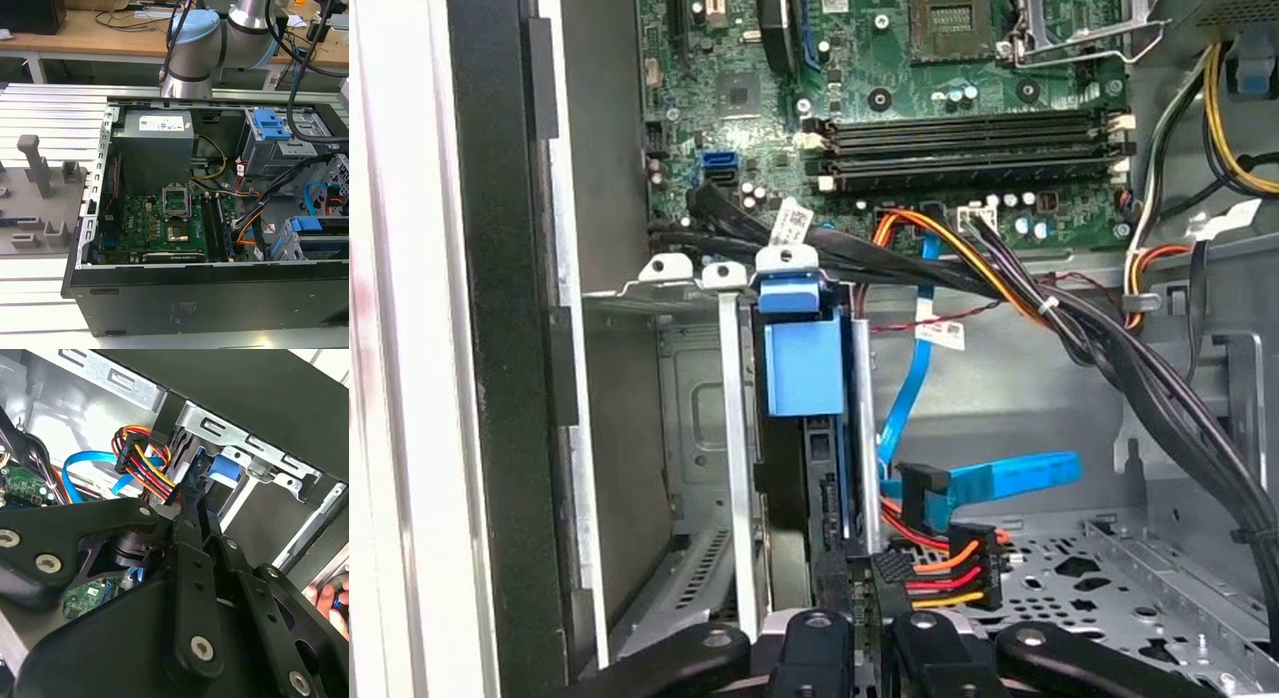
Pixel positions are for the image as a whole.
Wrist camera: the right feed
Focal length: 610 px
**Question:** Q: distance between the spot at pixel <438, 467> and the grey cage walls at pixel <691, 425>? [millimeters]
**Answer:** Approximately 148 millimeters.

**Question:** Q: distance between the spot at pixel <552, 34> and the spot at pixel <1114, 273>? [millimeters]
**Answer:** Approximately 273 millimeters.

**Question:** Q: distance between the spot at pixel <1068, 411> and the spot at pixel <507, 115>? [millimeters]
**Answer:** Approximately 291 millimeters.

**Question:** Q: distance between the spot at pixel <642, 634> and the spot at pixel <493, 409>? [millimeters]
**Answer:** Approximately 95 millimeters.

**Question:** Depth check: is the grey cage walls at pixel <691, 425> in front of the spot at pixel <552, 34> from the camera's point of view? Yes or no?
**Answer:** No.

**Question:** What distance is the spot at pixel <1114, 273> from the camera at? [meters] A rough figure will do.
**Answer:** Approximately 0.31 meters.

